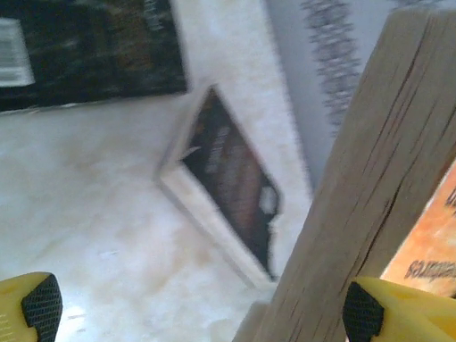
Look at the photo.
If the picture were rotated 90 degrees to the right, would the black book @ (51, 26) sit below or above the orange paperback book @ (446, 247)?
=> Above
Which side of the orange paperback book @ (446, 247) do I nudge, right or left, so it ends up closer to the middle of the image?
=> Right
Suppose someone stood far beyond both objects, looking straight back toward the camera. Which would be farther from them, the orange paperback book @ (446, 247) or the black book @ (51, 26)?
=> The orange paperback book
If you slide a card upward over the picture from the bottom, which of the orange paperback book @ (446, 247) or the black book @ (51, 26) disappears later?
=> The black book
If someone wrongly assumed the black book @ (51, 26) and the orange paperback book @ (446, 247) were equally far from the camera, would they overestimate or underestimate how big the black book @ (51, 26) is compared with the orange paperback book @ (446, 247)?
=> Underestimate
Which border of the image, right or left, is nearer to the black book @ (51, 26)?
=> Left
